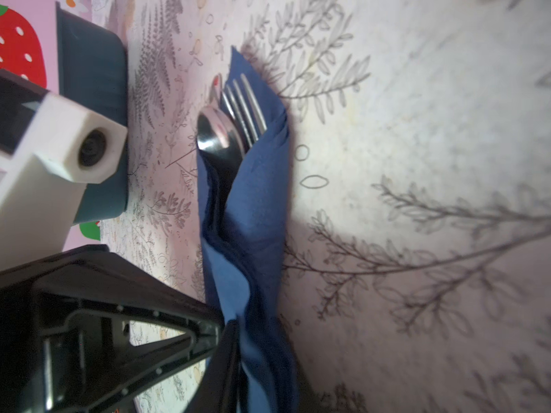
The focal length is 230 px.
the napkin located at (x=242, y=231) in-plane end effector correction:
Left by 0.3 centimeters / up by 3.4 centimeters.
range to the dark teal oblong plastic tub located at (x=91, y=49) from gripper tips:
31.6 centimeters.
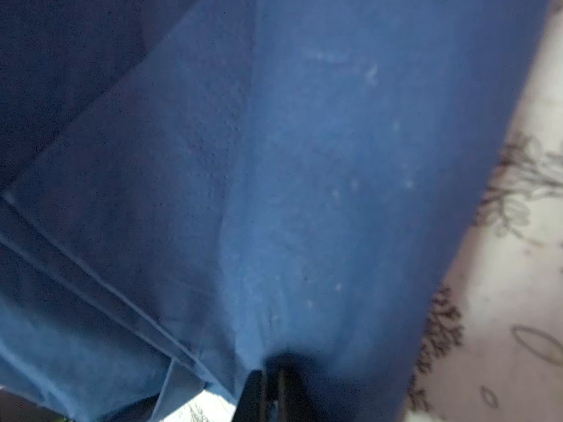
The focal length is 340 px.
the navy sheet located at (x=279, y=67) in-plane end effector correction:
Right by 0.3 centimeters / up by 8.0 centimeters.
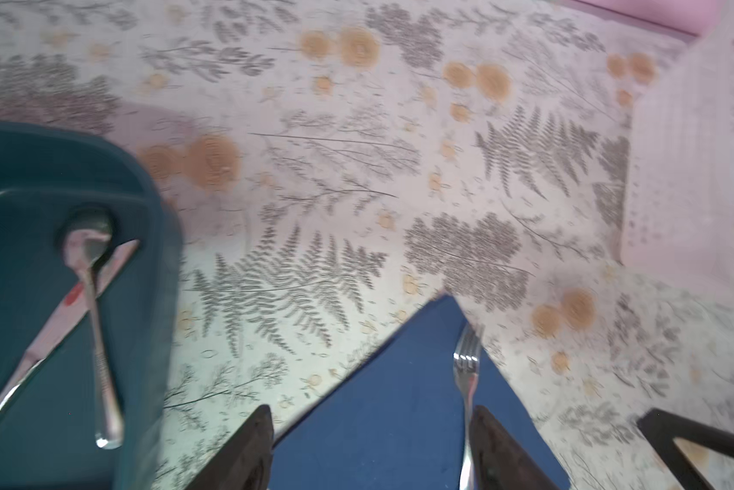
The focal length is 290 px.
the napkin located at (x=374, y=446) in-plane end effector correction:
Right by 0.3 centimeters / down by 14.5 centimeters.
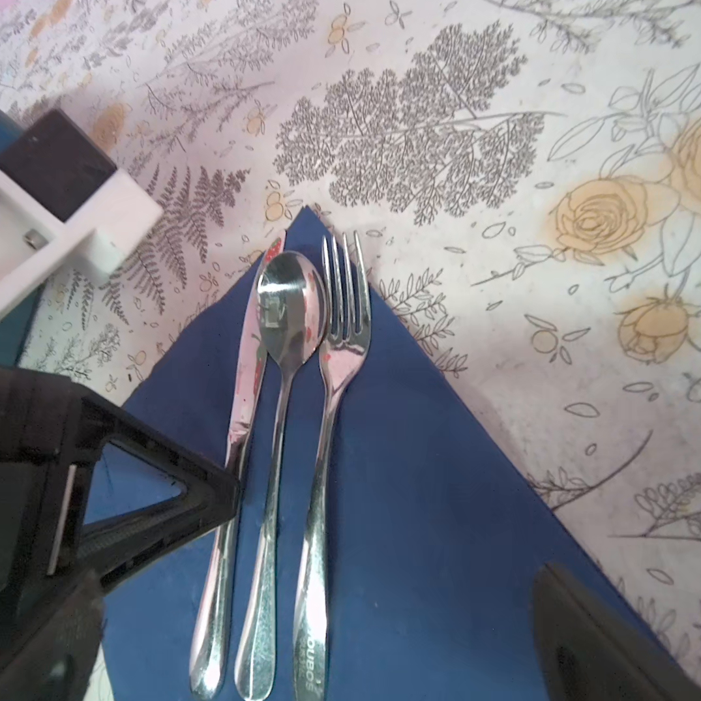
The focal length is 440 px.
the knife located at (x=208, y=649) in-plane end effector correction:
Left by 4.2 centimeters / down by 9.5 centimeters.
